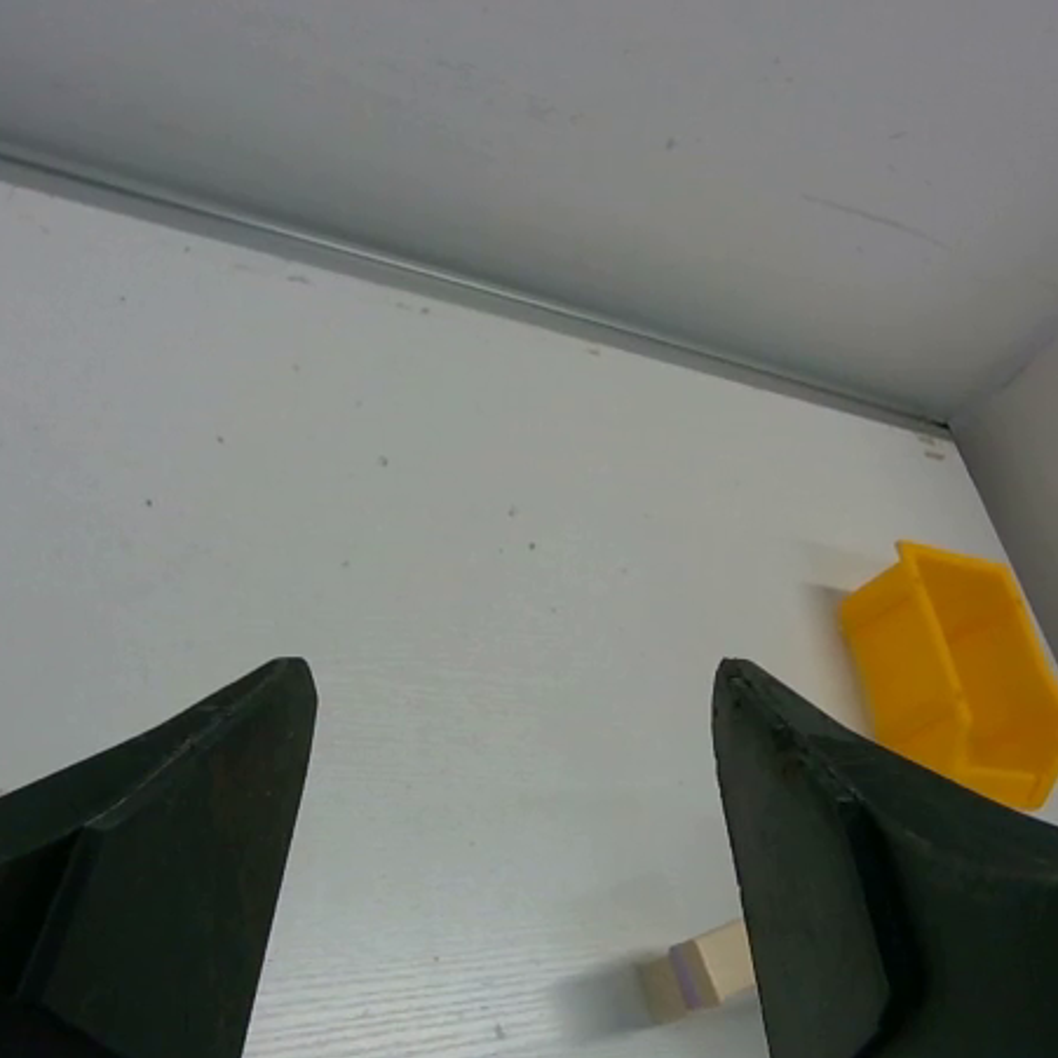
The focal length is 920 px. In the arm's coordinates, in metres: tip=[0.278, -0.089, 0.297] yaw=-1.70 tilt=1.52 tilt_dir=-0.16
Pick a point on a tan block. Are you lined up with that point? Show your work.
Tan block: at (707, 970)
Going straight down, the gripper lands at: (189, 1005)
Gap right in the image ~ 0.205 m
Gap up in the image ~ 0.022 m
Image right, in the arm's axes = (cos(yaw), sin(yaw)) = (cos(-1.70), sin(-1.70)) = (-0.129, -0.992)
Image up, in the arm's axes = (-sin(yaw), cos(yaw)) = (0.992, -0.129)
Move = gap right * image right + gap up * image up = 0.205 * (-0.129, -0.992) + 0.022 * (0.992, -0.129) = (-0.005, -0.206) m
New position = tip + move = (0.278, -0.089) + (-0.005, -0.206) = (0.273, -0.295) m
Length of the move = sqrt((-0.005)**2 + (-0.206)**2) = 0.206 m
Lined up (within 0.02 m)? 0.206 >= 0.02, so no
